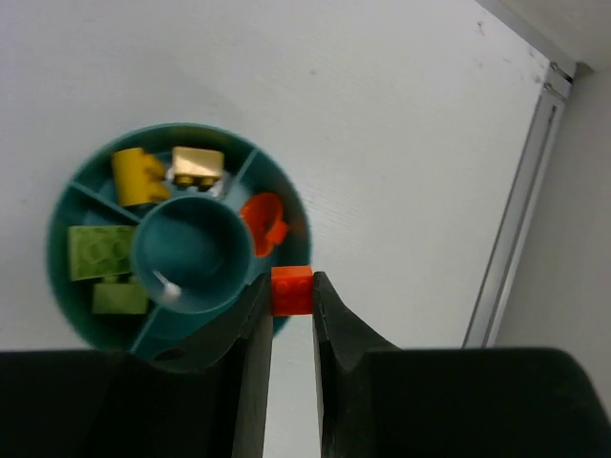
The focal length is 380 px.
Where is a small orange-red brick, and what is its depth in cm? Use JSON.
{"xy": [291, 289], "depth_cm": 14.2}
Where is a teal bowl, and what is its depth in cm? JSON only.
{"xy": [59, 260], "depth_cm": 20.7}
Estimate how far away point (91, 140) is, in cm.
28.1
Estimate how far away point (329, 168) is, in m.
0.352
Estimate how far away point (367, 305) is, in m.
0.370
